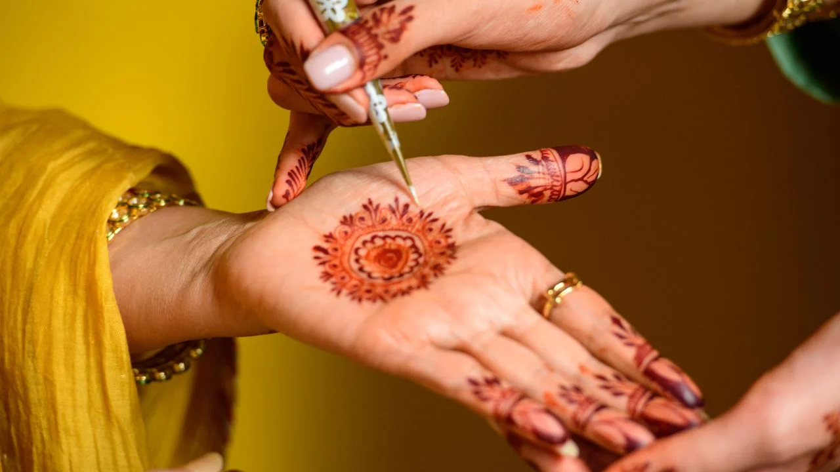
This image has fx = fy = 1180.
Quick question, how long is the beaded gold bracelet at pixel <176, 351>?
Approx. 63 millimetres
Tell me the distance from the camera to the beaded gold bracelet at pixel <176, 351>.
Approx. 390 millimetres
